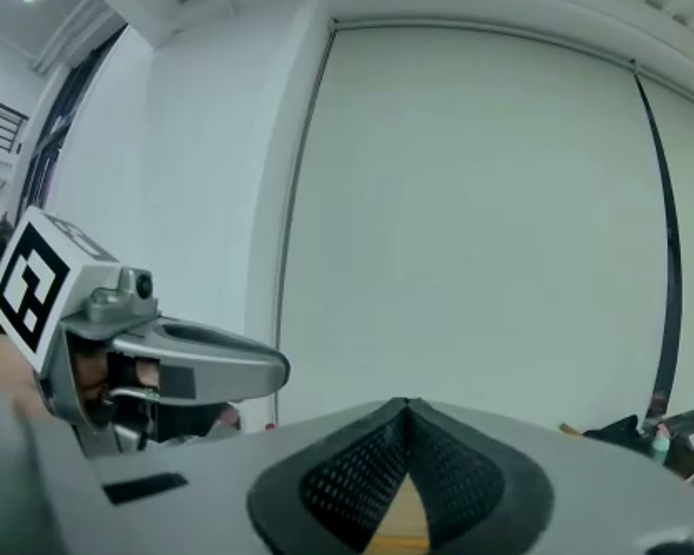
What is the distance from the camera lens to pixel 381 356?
861 millimetres

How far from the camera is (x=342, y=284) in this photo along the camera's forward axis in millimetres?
912

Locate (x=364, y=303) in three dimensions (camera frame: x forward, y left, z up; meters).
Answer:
(0.890, -0.061, -0.092)

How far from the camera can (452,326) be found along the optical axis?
820 mm

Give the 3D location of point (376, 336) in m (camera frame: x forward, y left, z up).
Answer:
(0.871, -0.099, -0.210)

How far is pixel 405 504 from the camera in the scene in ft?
1.608

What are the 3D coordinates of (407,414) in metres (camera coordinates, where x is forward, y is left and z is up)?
(0.098, -0.024, -0.060)

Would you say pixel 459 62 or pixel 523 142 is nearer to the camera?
pixel 523 142

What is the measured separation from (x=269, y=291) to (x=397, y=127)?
0.813m

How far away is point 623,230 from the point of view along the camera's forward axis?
656 millimetres

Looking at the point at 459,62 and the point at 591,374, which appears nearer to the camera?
the point at 591,374

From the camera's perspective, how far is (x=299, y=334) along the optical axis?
0.928 meters

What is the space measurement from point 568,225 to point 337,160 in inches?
38.34

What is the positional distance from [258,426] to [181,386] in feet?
2.850

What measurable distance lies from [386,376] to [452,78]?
4.245 feet

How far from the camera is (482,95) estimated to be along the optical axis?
2.758 ft

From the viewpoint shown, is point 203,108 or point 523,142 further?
point 203,108

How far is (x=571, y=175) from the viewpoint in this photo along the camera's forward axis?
0.732m

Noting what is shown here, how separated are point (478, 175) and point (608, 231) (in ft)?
2.078

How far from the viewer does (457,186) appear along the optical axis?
0.846 meters

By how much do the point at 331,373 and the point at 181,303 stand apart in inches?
23.88
